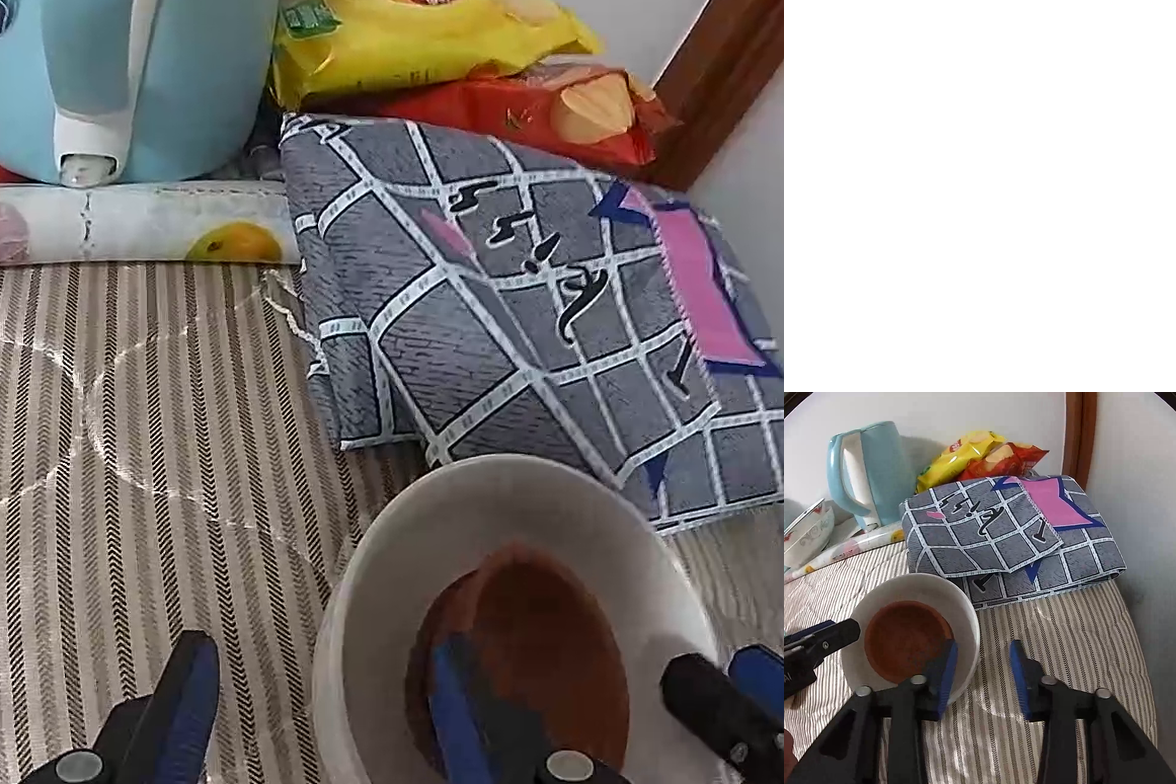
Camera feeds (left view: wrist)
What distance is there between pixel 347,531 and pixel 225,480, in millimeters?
44 mm
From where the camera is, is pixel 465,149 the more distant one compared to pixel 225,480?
yep
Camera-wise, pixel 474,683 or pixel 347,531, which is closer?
pixel 474,683
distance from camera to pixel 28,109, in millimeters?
209 mm
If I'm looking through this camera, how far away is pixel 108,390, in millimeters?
200 mm
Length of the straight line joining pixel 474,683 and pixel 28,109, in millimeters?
262 mm
